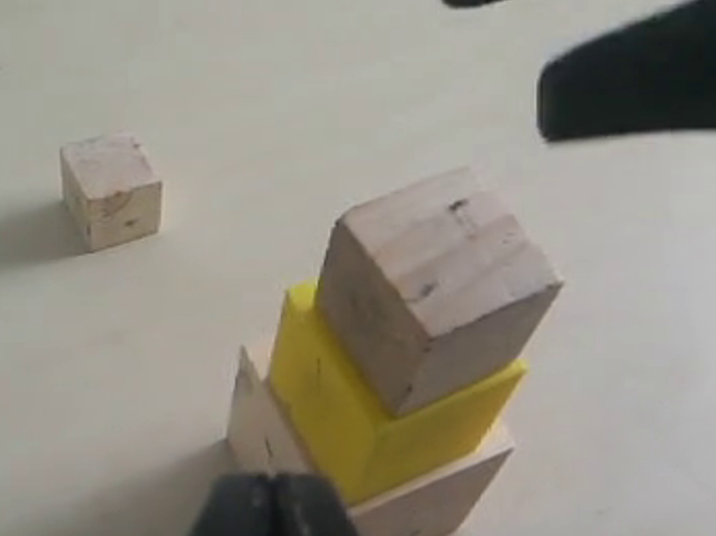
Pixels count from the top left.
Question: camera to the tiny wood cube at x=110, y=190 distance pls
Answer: 0.482 m from the camera.

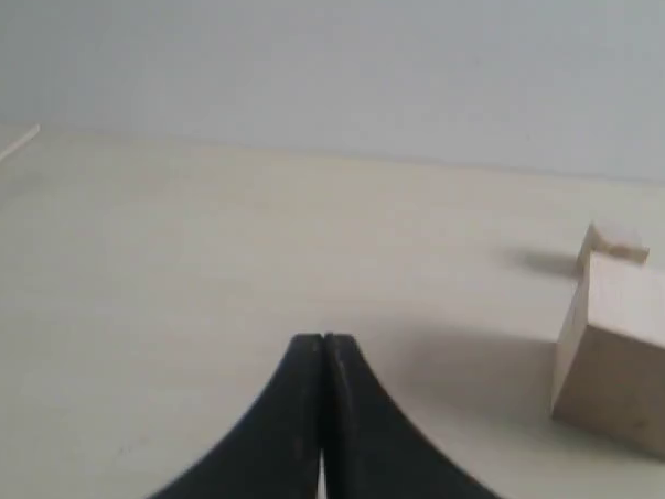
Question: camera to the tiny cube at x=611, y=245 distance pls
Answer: 0.481 m from the camera.

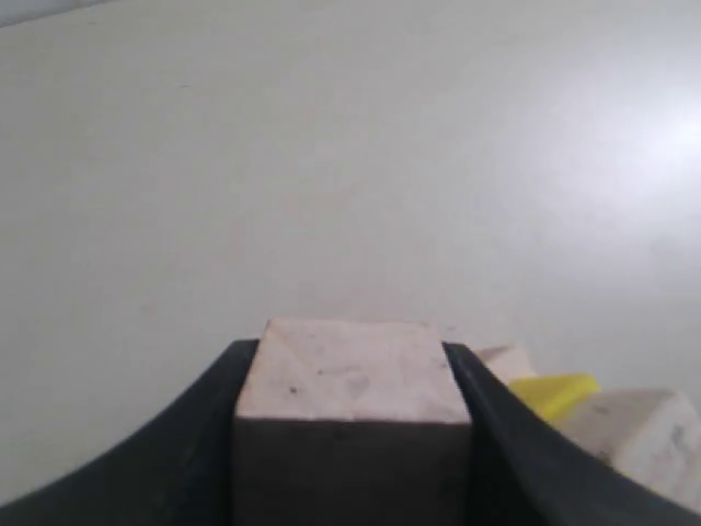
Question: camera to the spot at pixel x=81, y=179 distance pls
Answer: 0.349 m from the camera.

